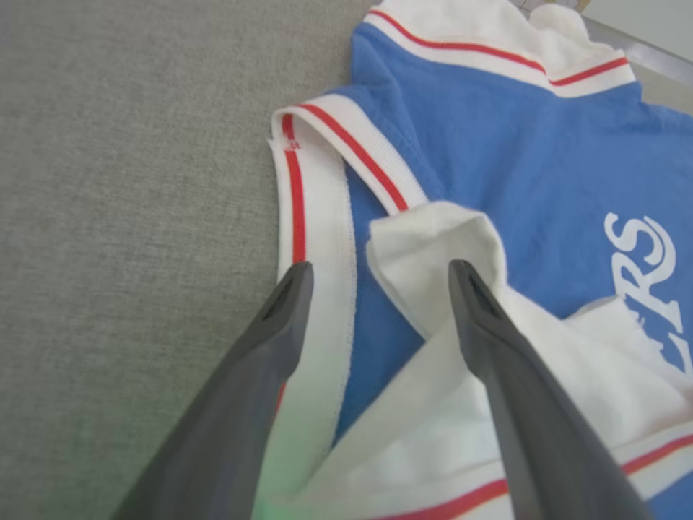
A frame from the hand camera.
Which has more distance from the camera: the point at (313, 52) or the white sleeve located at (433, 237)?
point at (313, 52)

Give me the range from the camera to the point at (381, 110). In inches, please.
5.3

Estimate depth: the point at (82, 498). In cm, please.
9.1

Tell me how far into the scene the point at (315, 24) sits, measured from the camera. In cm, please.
16.9

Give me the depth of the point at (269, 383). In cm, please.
7.7

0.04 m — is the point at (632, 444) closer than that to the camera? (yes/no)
No

